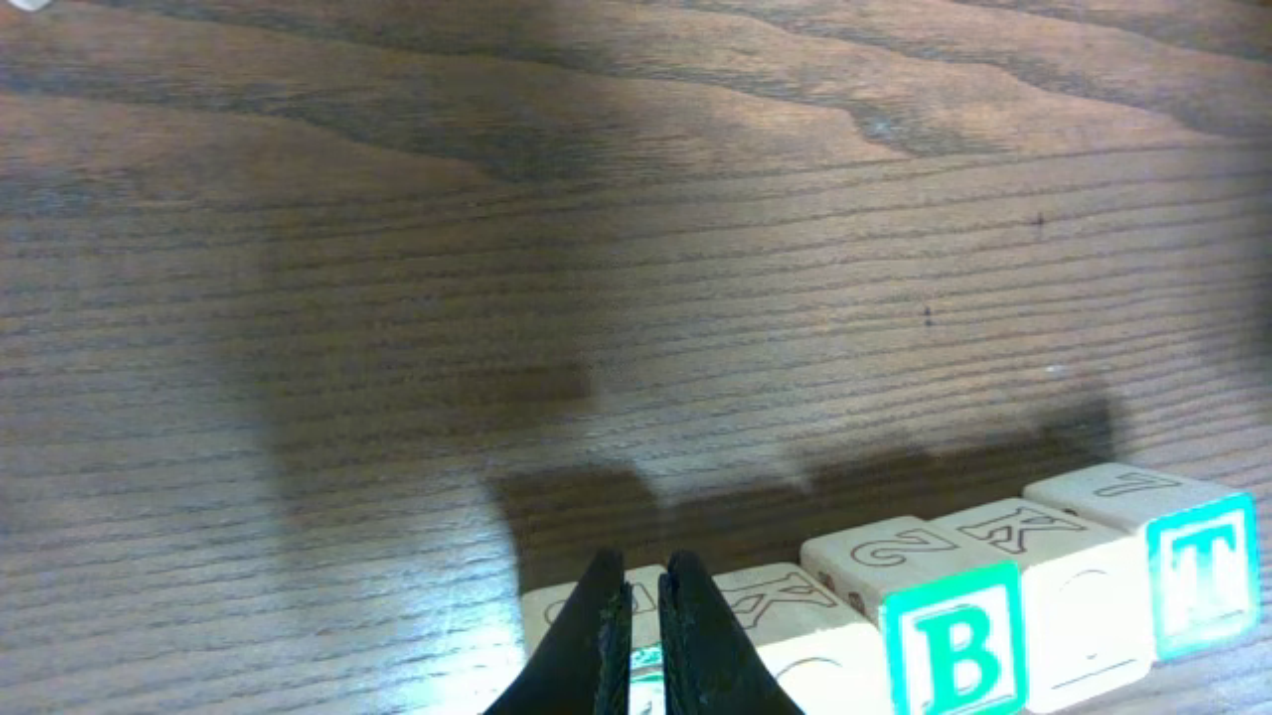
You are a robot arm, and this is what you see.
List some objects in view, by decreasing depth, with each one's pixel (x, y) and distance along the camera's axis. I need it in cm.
- white letter block: [1197, 537], 13.2 cm
- white letter block: [1084, 582], 12.4 cm
- white letter block: [947, 606], 11.7 cm
- white letter block: [823, 654], 11.2 cm

